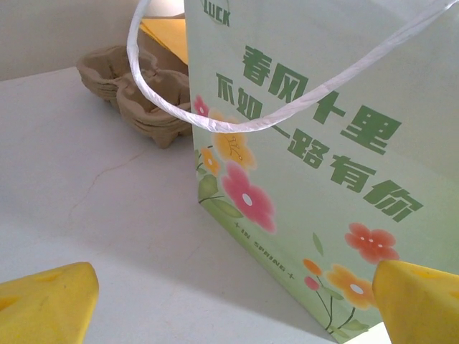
How much should the end effector move right or left, up or down, and forward or back to get to the paper bag near (323, 143)? Answer: right 4.5 cm, up 2.3 cm, forward 6.5 cm
